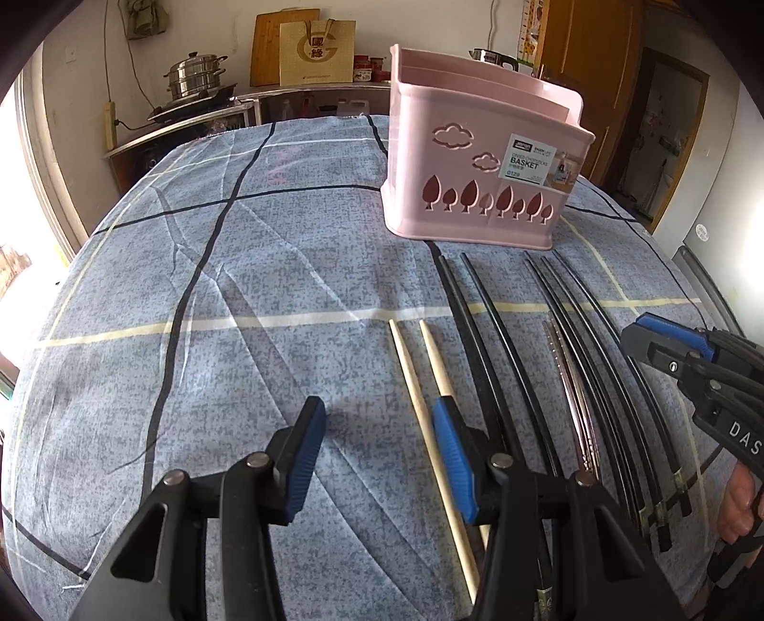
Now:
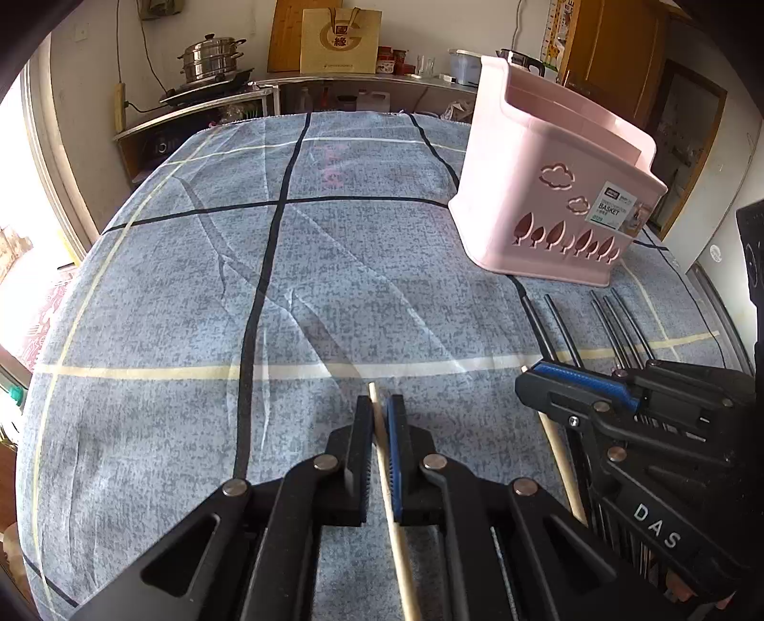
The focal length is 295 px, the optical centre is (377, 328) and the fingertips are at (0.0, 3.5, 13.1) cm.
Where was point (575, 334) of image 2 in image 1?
[494, 288]
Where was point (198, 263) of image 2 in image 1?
[158, 252]
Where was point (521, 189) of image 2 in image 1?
[417, 154]
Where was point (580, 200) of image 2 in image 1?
[486, 157]
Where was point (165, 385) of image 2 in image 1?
[120, 341]
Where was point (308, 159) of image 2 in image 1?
[263, 163]
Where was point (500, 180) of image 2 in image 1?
[400, 151]
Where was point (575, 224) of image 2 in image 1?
[489, 183]
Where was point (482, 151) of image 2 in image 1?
[394, 130]
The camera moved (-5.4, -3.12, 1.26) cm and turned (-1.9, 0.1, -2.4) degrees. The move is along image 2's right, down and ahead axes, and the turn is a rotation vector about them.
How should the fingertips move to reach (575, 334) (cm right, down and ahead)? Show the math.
In image 1: (494, 288)
Lens distortion: too large to triangulate
Depth by eye ≈ 16.1 cm
Right of the camera ≈ 12.9 cm
Down from the camera ≈ 0.4 cm
Offset = (right, down, depth) - fingertips = (12.9, 0.4, 16.1) - (0.0, 3.5, 13.1) = (12.9, -3.1, 3.0) cm
Would the fingertips close on that exact spot? no
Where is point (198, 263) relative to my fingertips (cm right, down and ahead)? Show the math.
In image 1: (158, 252)
Lens distortion: too large to triangulate
Depth by eye ≈ 16.8 cm
Right of the camera ≈ -12.1 cm
Down from the camera ≈ -4.3 cm
Offset = (right, down, depth) - fingertips = (-12.1, -4.3, 16.8) - (0.0, 3.5, 13.1) = (-12.1, -7.8, 3.7) cm
Would the fingertips close on that exact spot? no
